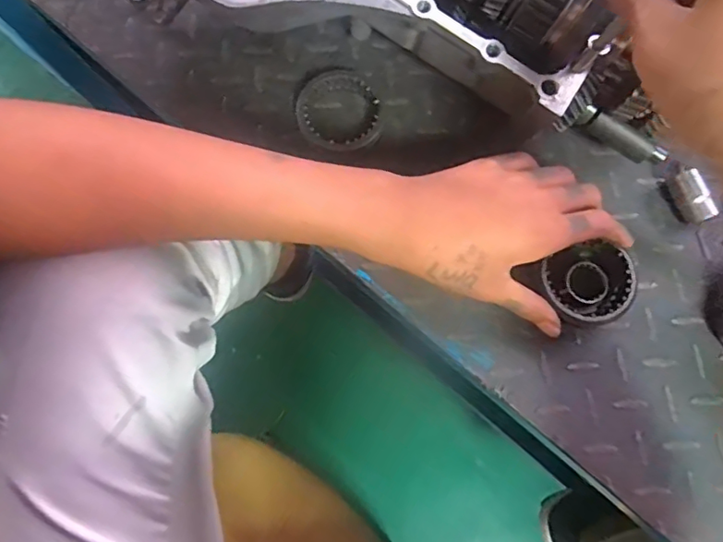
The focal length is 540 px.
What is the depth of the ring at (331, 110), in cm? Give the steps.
Edge pixels: (292, 109), (381, 109)
Real size ≈ 7.1 cm
Size in the image = 381 - 292 = 89 px
Distance from the camera = focal length × real size / size in the image = 540 × 7.1 / 89 = 43.1 cm
